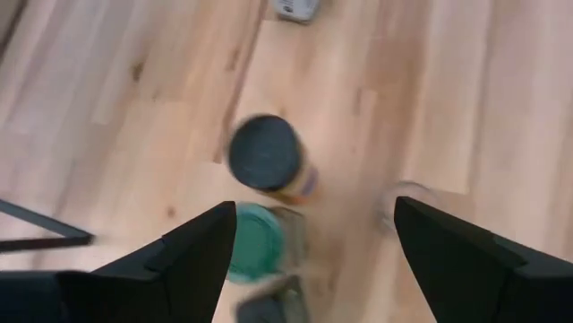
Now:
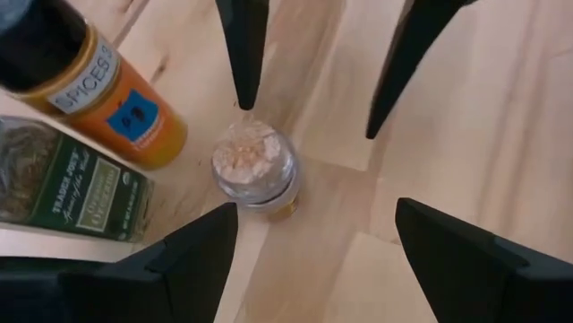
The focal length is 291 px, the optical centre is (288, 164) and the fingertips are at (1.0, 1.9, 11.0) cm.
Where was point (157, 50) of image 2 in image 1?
[273, 106]
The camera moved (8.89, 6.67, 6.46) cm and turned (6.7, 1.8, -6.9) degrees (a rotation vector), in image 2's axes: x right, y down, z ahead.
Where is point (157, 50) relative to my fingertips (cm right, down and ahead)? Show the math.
In image 1: (273, 106)
Lens distortion: small
Corrected for the turn = (273, 106) rotated by (-6.7, -1.8, 6.9) degrees = (269, 139)
Shift in x = 269 - 157 = 112 px
Pixels from centre = 269 - 288 = -19 px
Depth = (focal length * move right - pixels from centre * move ahead) / shift = (291 * 8.89 - (-19) * 6.46) / 112 = (2586.99 - (-122.74)) / 112 = 2709.73 / 112 = 24.2 cm
Right of the camera: about -11.1 cm
Down from the camera: about -9.6 cm
From the fingertips = (right, down, depth) - fingertips = (-11.1, -9.6, 24.2) - (1.0, 1.9, 11.0) = (-12.1, -11.5, 13.2) cm
Between the fingers? no
